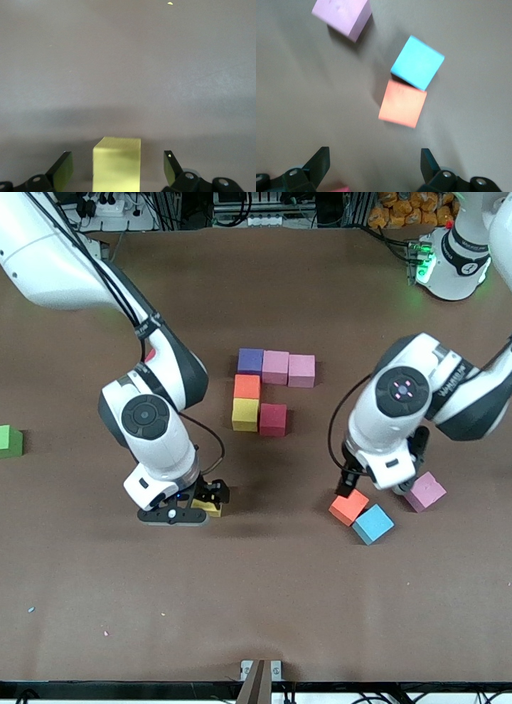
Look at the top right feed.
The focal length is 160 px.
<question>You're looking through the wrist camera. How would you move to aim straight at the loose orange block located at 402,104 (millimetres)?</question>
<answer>right by 38 millimetres, up by 45 millimetres</answer>
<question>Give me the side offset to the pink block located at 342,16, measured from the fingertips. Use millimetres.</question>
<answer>left by 52 millimetres</answer>
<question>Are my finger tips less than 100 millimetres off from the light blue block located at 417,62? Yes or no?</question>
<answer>no</answer>
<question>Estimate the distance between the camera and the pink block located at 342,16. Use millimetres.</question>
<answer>222 millimetres</answer>
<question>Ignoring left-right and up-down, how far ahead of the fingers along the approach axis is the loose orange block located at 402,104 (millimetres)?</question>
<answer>84 millimetres</answer>
